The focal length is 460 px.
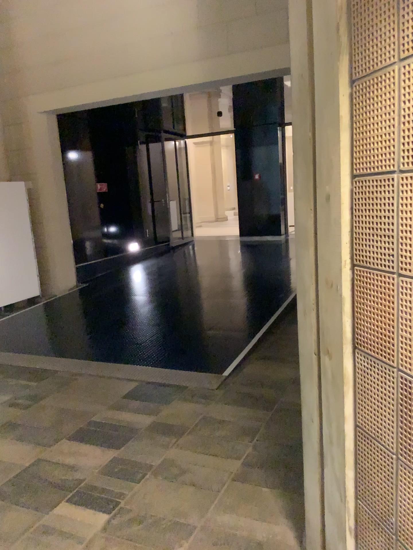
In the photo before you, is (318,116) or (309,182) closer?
(318,116)

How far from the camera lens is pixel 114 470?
2.65m

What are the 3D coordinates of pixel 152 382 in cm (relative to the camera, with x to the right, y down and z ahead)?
(-46, 93, 390)

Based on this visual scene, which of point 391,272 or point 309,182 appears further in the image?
point 309,182

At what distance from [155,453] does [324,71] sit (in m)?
2.33

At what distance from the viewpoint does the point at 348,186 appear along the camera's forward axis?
131cm

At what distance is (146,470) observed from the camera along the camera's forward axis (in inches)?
104

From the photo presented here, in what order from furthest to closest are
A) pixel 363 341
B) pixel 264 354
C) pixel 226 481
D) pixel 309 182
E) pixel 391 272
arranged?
pixel 264 354, pixel 226 481, pixel 309 182, pixel 363 341, pixel 391 272

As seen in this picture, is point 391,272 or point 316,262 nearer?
point 391,272

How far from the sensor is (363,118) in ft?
3.97

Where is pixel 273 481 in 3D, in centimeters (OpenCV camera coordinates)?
(35, 112, 246)

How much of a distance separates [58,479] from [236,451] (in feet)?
3.42

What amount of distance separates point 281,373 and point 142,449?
1513 millimetres

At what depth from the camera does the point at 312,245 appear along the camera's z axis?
154 centimetres

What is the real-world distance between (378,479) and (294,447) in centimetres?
152

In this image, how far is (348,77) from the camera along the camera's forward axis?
1.26m

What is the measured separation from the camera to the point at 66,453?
2.87 metres

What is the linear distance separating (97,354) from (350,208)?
413 centimetres

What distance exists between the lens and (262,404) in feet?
11.1

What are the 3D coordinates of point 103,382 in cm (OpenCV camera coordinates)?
(-90, 94, 397)

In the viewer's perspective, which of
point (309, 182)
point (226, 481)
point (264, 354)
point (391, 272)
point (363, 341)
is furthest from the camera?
point (264, 354)

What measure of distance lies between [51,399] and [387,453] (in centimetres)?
303

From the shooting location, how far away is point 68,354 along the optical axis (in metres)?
4.90
